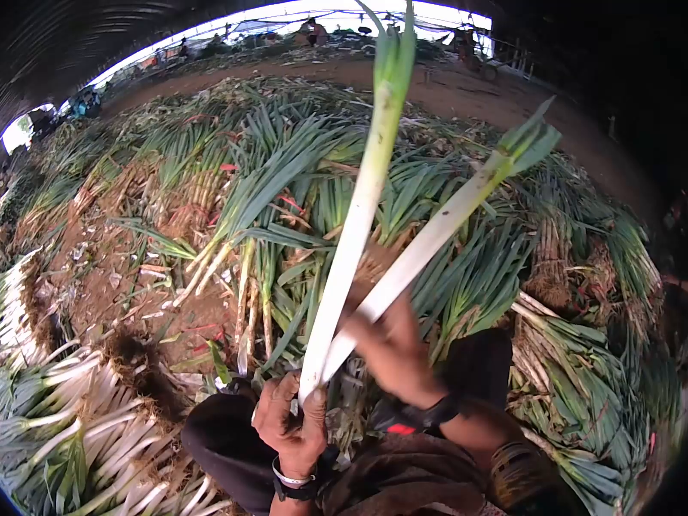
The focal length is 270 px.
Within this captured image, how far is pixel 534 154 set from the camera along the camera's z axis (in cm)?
25.1

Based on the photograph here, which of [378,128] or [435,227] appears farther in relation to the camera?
[435,227]

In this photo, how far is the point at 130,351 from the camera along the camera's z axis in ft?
2.708

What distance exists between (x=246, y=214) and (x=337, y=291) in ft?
2.557

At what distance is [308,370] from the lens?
21.5cm

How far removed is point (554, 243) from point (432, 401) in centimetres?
131.8

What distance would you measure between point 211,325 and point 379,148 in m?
1.031

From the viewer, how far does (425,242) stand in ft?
0.715

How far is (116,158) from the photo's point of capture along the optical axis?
1.947m

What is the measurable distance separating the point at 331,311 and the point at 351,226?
6.7 cm

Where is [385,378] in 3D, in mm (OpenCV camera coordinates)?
(36, 104, 209)

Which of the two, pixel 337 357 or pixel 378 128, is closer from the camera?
pixel 378 128

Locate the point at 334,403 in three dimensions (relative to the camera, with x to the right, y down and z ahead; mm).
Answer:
(-24, 414, 672)

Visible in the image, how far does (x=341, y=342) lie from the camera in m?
0.222

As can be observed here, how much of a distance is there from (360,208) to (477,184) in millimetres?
127

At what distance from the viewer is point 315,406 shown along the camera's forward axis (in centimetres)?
21.4

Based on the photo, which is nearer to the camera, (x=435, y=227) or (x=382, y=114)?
(x=382, y=114)

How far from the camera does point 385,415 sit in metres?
0.239

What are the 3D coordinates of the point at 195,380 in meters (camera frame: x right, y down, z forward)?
(-0.552, 0.468, 0.806)

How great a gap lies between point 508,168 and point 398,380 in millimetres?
235

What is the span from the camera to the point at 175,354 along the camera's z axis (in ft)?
2.847
